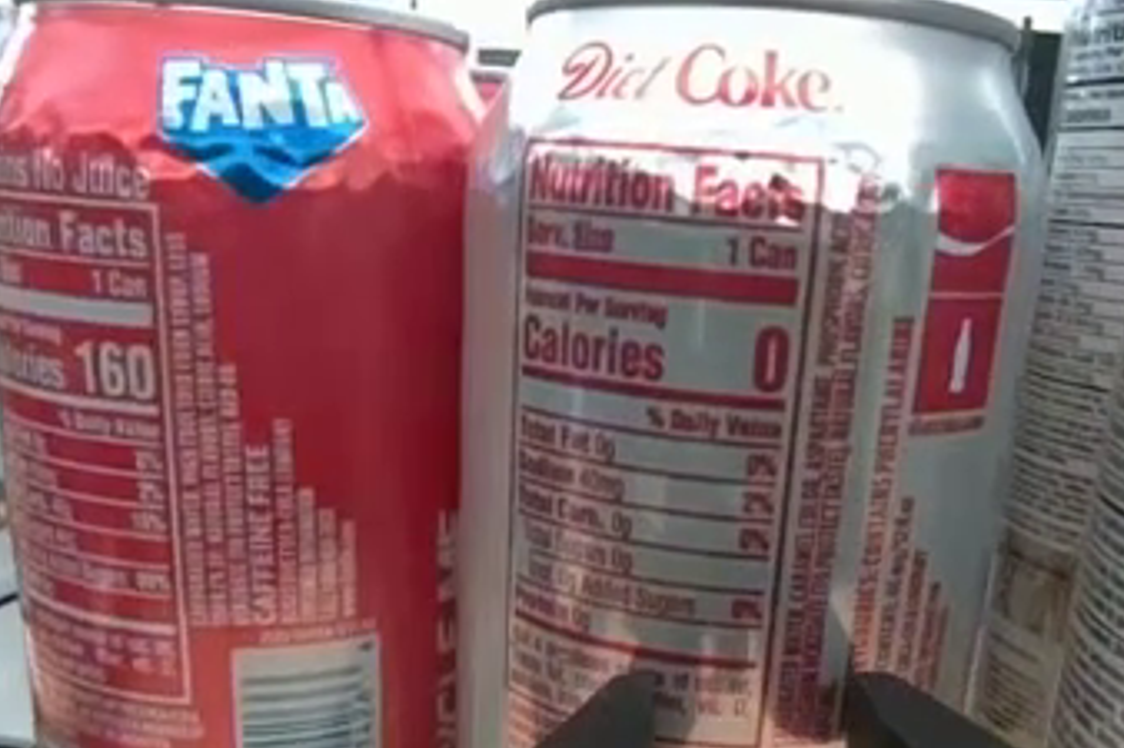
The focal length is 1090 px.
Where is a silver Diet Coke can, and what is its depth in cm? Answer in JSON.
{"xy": [736, 423], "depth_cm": 10.2}
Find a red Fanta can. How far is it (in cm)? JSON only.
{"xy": [237, 453], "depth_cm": 12.4}
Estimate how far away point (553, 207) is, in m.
0.10
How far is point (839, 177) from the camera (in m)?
0.10
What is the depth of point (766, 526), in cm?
10.6
